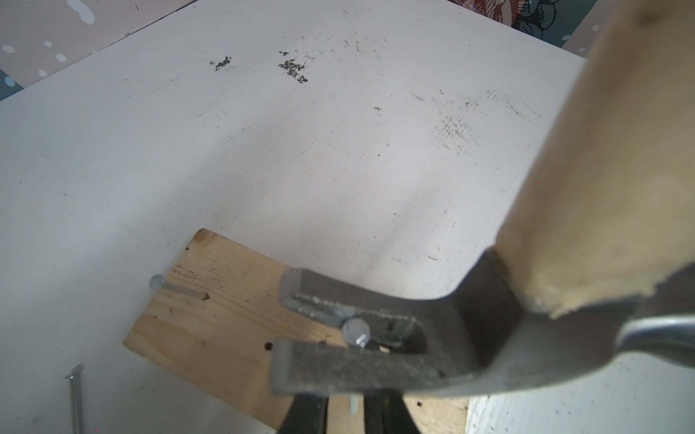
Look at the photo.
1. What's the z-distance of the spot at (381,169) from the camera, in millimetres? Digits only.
255
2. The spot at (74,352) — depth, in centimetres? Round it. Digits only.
18
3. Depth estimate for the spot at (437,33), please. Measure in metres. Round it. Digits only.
0.36
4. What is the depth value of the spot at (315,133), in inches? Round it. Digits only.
11
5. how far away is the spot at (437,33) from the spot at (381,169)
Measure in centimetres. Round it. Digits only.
25
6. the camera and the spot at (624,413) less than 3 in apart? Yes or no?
No.
